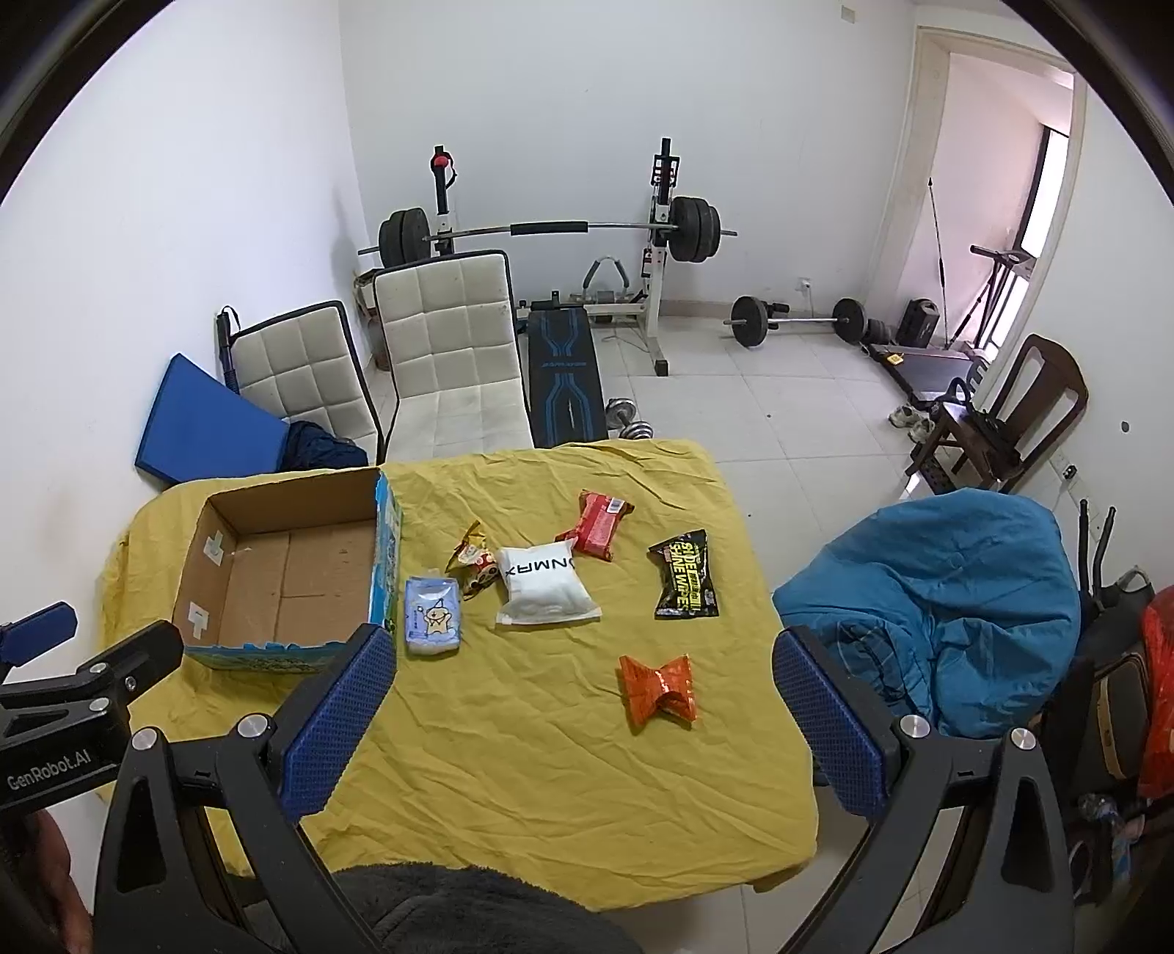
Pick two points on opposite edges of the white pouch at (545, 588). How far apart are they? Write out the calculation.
Physical size ≈ 10.2 cm
Endpoints: (541, 545), (549, 624)
Size in pixels = √((549 − 541)² + (624 − 545)²) = 79 px
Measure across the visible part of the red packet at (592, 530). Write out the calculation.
Physical size ≈ 9.5 cm
Endpoints: (582, 554), (608, 495)
Size in pixels = √((608 − 582)² + (554 − 495)²) = 64 px
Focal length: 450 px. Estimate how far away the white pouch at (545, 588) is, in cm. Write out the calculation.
Distance = focal length × physical size / size in pixels = 450 × 10.2 / 79 = 58.1 cm
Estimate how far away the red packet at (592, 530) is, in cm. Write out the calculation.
Distance = focal length × physical size / size in pixels = 450 × 9.5 / 64 = 66.8 cm
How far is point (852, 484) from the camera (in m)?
1.710
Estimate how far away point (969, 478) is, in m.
1.676
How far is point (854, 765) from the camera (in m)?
0.070
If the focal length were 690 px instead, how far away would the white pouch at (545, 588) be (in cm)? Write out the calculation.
Distance = focal length × physical size / size in pixels = 690 × 10.2 / 79 = 89.1 cm
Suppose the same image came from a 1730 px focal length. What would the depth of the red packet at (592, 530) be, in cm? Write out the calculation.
Distance = focal length × physical size / size in pixels = 1730 × 9.5 / 64 = 256.8 cm
